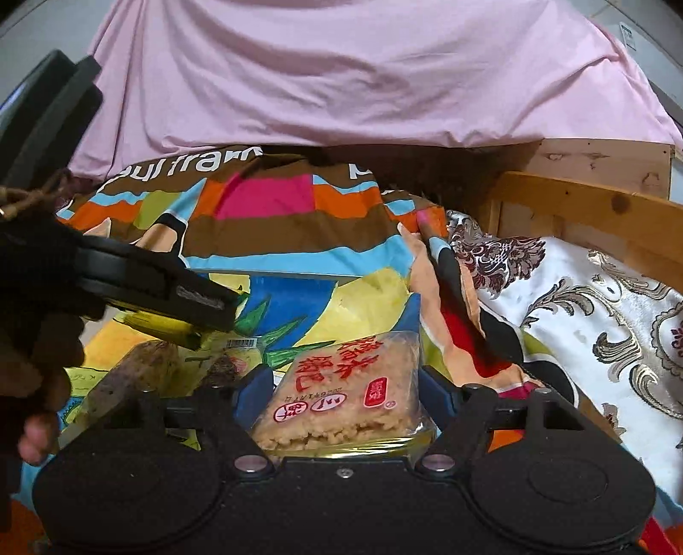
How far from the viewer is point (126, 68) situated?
591mm

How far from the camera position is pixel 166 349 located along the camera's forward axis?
22.9cm

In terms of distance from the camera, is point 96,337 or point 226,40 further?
point 226,40

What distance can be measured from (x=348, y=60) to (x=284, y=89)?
13.6 centimetres

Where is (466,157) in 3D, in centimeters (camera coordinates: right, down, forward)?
(27.4, -30.9, 63.9)

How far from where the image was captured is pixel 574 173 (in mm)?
347

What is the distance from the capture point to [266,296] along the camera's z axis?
1.123 feet

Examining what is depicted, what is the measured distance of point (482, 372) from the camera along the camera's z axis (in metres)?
0.22

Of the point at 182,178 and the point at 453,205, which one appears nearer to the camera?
the point at 182,178

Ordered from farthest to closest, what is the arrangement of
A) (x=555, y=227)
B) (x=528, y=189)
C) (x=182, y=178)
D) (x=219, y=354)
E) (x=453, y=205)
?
(x=453, y=205) → (x=182, y=178) → (x=528, y=189) → (x=555, y=227) → (x=219, y=354)

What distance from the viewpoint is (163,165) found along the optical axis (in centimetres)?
51.6

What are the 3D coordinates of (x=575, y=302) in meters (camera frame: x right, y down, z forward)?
(0.191, 0.007, 0.215)

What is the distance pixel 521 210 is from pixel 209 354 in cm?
50.9

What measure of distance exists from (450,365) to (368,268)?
0.616 feet

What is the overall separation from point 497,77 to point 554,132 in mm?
139

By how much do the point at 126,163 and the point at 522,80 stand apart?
86.9cm

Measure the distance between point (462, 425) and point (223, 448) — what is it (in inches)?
2.25

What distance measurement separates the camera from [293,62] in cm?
49.1

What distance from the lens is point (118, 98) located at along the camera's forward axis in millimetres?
603

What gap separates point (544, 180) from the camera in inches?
15.20

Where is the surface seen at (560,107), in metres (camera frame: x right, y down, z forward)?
(0.376, -0.325, 0.389)

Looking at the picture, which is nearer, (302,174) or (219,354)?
(219,354)

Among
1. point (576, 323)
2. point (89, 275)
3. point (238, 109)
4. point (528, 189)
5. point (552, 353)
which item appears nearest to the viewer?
point (89, 275)
